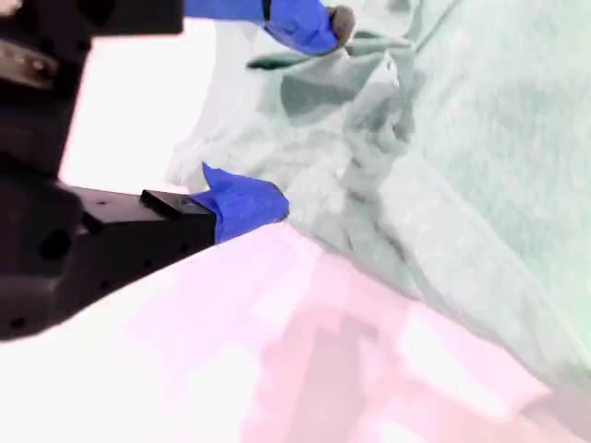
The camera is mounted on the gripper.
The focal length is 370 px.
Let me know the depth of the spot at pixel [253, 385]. 0.144 metres
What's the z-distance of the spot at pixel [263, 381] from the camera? 0.143 metres
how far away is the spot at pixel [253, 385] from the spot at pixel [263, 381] 0.005 metres
